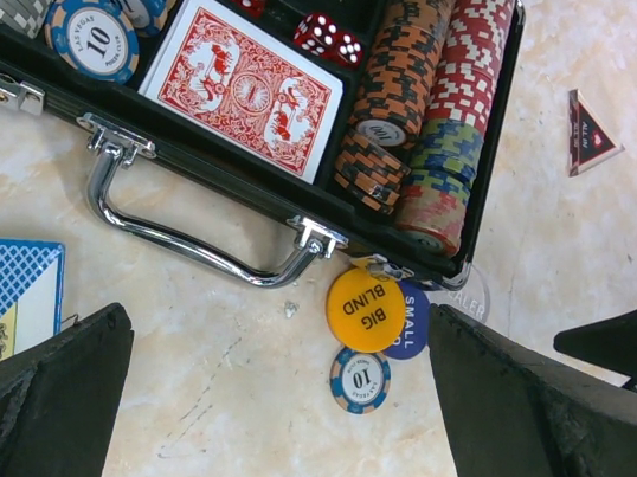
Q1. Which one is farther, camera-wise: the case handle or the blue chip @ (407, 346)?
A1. The blue chip sits farther back.

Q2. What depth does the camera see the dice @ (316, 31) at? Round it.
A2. The depth is 11 inches.

